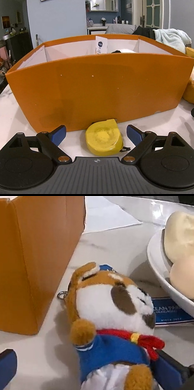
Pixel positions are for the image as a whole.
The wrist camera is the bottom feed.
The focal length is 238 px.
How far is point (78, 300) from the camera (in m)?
0.153
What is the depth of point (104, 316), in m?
0.141
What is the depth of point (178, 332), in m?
0.199
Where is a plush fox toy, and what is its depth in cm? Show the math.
Position in the image: (114, 324)
Edges: (75, 347), (155, 336)
Apparent size = sqrt((155 - 75)^2 + (347 - 336)^2) = 81 px
True size: about 4.8 cm
Depth = focal length * true size / apparent size = 238 * 4.8 / 81 = 14.1 cm
